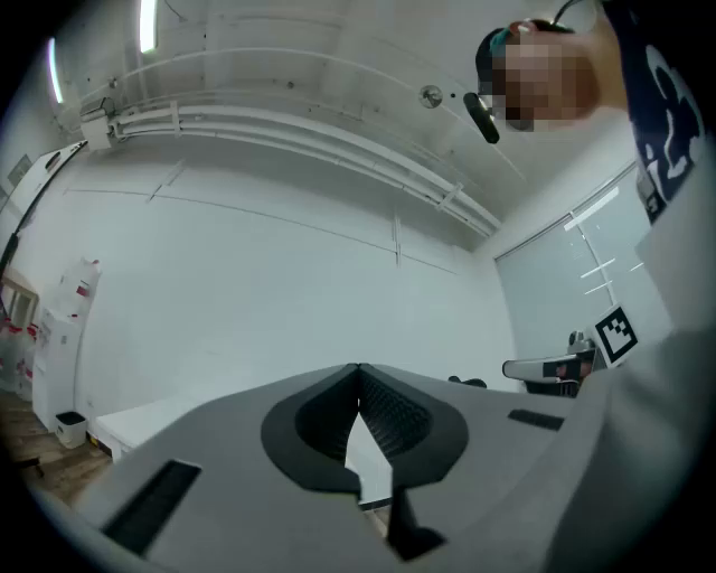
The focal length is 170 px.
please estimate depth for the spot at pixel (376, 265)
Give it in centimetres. Close to 142.3 cm.
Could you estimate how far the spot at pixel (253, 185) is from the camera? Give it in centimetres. 131.0 cm, roughly.
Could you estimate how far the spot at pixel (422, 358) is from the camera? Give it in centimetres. The camera is 123.8 cm from the spot at pixel (422, 358).
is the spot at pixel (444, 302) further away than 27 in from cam yes
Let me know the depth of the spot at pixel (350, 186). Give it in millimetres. Close to 1767 mm.
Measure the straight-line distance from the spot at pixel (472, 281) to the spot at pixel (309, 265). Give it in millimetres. Roughly 1945 mm in a straight line.
